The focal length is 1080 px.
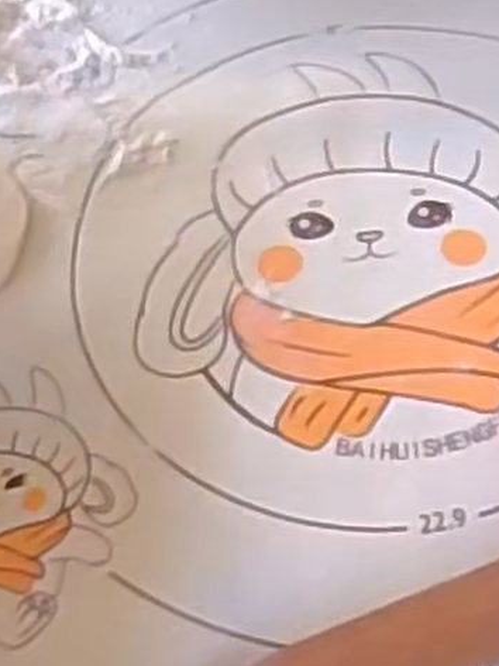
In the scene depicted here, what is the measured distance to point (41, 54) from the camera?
1.525 feet

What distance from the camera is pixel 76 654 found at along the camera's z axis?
338 millimetres

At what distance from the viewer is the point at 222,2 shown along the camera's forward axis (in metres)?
0.476

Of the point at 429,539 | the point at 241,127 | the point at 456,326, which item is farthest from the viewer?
the point at 241,127

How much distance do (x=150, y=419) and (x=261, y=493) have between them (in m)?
0.047

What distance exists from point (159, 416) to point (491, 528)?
116 millimetres

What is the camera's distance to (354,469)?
35.8 cm

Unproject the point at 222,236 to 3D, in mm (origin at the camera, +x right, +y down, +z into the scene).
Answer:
(-10, -37, 410)

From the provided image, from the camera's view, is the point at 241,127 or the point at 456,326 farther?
the point at 241,127

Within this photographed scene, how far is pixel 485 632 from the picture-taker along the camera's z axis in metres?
0.305

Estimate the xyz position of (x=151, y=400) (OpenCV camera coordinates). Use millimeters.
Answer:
(-33, 22, 380)

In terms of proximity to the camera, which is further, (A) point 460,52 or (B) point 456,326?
(A) point 460,52

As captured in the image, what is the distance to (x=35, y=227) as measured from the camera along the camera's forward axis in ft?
1.376

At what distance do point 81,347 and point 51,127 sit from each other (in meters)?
0.102

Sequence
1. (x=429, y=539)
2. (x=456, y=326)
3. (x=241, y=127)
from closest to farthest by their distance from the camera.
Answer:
(x=429, y=539), (x=456, y=326), (x=241, y=127)

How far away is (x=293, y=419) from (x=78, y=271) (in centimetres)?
10.1

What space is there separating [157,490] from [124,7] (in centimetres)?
22.8

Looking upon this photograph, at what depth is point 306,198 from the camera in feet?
1.362

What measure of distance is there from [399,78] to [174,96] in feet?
0.307

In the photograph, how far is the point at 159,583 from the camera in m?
0.348

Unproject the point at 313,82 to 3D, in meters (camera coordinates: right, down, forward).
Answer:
(0.026, -0.103, 0.440)

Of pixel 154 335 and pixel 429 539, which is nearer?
pixel 429 539

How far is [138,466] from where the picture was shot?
1.206 feet
